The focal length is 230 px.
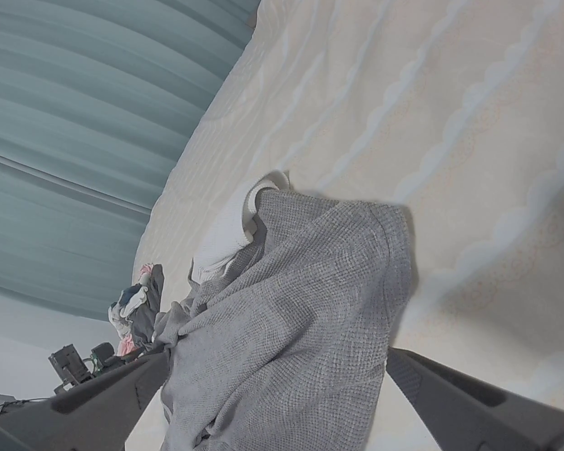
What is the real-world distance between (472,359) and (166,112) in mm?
1579

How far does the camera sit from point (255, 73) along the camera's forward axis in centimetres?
49.8

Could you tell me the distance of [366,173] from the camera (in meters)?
0.20

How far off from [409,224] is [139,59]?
1.52 meters

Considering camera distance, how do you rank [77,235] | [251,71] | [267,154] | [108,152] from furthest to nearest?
[77,235] > [108,152] > [251,71] > [267,154]

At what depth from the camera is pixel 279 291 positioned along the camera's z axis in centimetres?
20.2

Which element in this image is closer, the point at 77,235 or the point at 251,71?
the point at 251,71

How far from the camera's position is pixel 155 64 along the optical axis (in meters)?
1.06

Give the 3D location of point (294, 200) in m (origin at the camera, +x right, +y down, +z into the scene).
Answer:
(0.012, -0.024, 0.225)

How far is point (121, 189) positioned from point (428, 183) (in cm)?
173.0

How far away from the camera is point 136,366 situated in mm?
67

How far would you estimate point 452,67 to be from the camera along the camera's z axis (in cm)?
14.7

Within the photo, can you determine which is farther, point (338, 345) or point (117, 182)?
point (117, 182)

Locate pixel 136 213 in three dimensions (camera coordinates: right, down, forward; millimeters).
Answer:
(-1052, -95, 1520)

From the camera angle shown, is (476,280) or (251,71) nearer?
(476,280)

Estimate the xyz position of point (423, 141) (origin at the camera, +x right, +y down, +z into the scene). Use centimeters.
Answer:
(11.1, -6.7, 16.3)

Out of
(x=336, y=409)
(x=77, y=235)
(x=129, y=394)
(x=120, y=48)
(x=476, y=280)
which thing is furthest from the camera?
(x=77, y=235)

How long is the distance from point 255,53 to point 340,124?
0.69 metres

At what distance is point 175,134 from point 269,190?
1370 millimetres

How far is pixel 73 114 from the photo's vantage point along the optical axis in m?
1.00

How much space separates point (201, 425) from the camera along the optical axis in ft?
0.76

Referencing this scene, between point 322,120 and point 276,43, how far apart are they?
294 millimetres

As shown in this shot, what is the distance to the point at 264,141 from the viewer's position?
36.4cm
